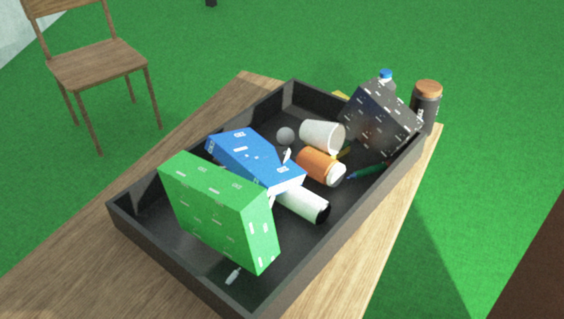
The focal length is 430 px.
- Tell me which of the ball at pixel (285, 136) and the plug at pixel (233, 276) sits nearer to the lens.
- the plug
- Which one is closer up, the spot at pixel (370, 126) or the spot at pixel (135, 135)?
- the spot at pixel (370, 126)
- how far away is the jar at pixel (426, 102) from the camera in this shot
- about 101.4 cm
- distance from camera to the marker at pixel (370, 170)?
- about 98.5 cm
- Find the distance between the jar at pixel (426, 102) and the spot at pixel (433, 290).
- about 105.6 cm
